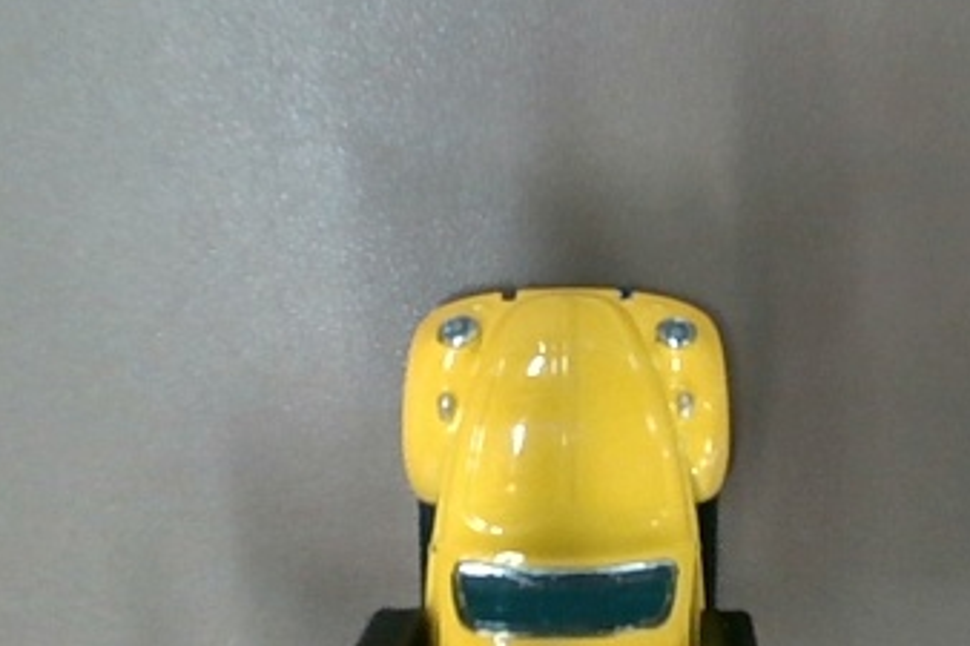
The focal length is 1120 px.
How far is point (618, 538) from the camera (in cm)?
14.7
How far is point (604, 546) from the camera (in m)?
0.147
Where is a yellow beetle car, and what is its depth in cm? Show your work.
Location: (566, 412)
Edge pixels: (426, 607), (701, 607)
Apparent span = 701 - 426 = 275 px
Physical span ≈ 3.7 cm
Distance = focal length * physical span / apparent span = 1120 * 3.7 / 275 = 15.1 cm
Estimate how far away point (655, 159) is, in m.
0.172
